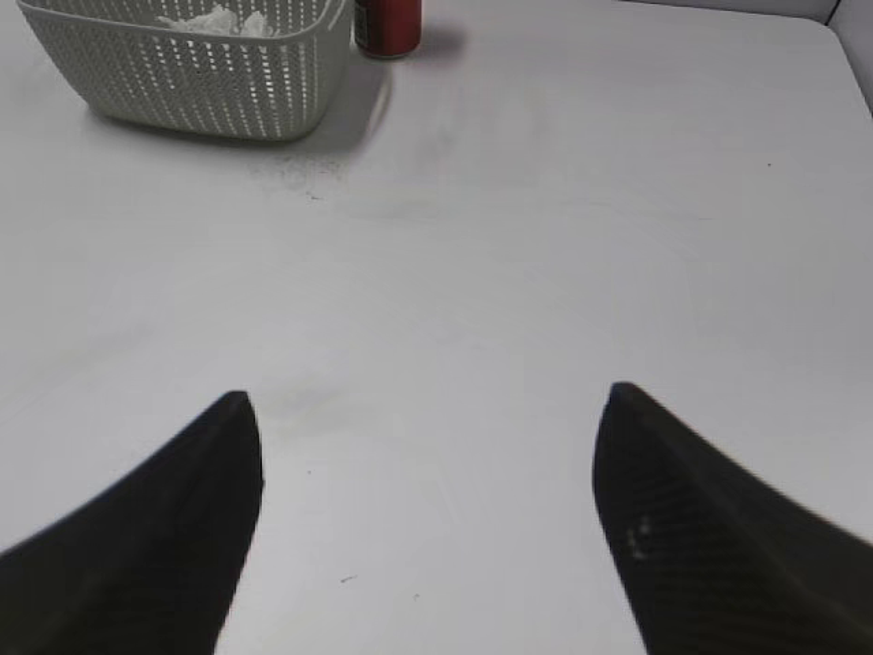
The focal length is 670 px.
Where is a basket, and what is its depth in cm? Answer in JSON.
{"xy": [193, 64], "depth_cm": 40.6}
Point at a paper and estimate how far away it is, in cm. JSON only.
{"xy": [212, 21], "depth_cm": 52.0}
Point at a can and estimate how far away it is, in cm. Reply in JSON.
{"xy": [389, 26], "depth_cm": 49.2}
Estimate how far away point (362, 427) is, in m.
0.34
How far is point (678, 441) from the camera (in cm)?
9.7
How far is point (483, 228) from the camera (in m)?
0.42
